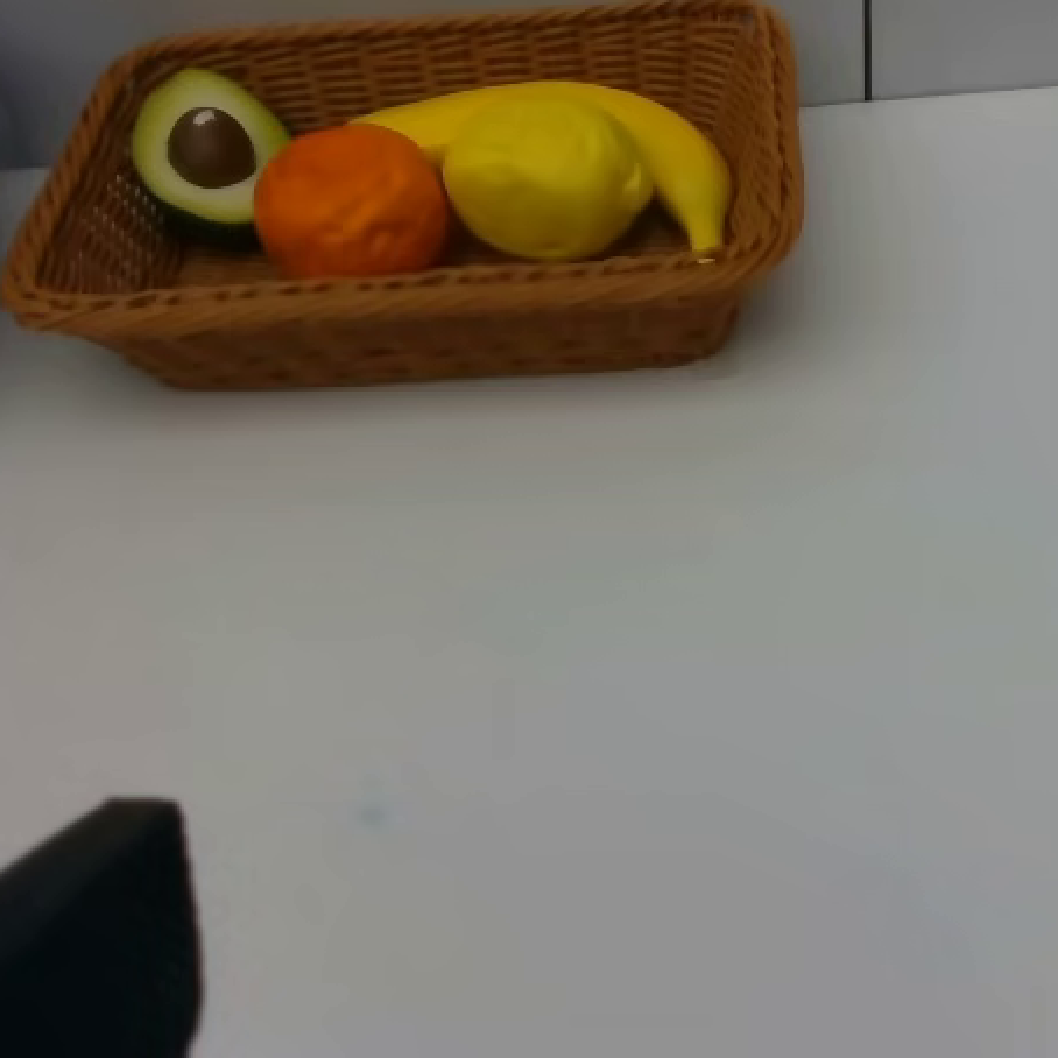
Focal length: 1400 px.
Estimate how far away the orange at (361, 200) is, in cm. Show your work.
Real size ~ 7.3 cm
Edges: (255, 200), (446, 200)
Size in the image = 446 - 255 = 191 px
Depth = focal length * real size / size in the image = 1400 * 7.3 / 191 = 53.5 cm
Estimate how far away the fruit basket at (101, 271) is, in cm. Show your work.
Real size ~ 29.6 cm
Edges: (22, 228), (800, 172)
Size in the image = sqrt((800 - 22)**2 + (228 - 172)**2) = 780 px
Depth = focal length * real size / size in the image = 1400 * 29.6 / 780 = 53.1 cm
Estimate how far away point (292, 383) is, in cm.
55.7
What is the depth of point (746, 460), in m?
0.52
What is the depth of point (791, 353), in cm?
55.7
